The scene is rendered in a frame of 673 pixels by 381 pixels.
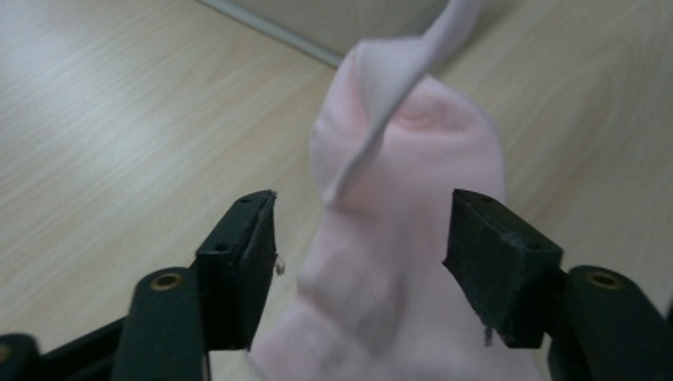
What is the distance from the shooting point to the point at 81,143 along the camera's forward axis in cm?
20.0

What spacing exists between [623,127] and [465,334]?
12.9 cm

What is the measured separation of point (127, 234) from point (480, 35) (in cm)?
22.5

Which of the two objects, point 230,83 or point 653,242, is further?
point 230,83

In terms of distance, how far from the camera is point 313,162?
0.170m

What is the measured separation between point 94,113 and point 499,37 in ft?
0.835

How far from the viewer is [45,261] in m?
0.157

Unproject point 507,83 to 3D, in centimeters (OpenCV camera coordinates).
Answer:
(9.3, -5.9, 18.7)

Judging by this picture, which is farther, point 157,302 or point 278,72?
point 278,72

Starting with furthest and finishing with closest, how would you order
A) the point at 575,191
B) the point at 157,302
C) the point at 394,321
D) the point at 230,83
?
the point at 230,83 > the point at 575,191 > the point at 394,321 > the point at 157,302

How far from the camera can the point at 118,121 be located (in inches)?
8.10

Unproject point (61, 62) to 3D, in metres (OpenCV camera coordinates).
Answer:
(-0.203, -0.094, 0.252)

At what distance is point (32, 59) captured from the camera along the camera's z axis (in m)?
0.260

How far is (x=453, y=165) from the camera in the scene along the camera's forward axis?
13.9 centimetres

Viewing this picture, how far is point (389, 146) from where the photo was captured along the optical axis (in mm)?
156

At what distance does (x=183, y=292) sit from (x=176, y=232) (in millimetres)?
104

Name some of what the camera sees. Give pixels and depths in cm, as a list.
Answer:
- sock (397, 238): 13.4 cm

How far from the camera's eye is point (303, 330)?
0.418 ft
